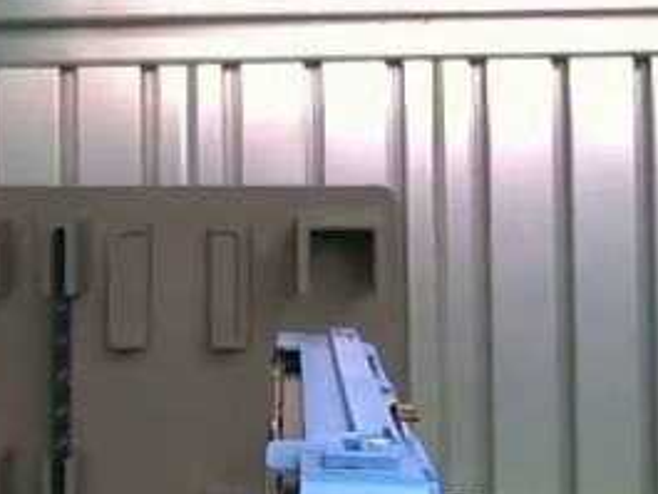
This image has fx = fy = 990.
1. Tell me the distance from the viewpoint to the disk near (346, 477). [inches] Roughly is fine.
6 in or so.
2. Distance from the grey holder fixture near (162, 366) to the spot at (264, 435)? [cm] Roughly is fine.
roughly 6 cm
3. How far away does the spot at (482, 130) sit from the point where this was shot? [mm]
That's 478 mm.
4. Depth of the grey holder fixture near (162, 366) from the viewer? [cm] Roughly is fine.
The grey holder fixture near (162, 366) sits about 47 cm away.
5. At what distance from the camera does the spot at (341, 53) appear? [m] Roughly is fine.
Close to 0.47 m.
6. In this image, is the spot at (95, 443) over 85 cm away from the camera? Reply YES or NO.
NO.
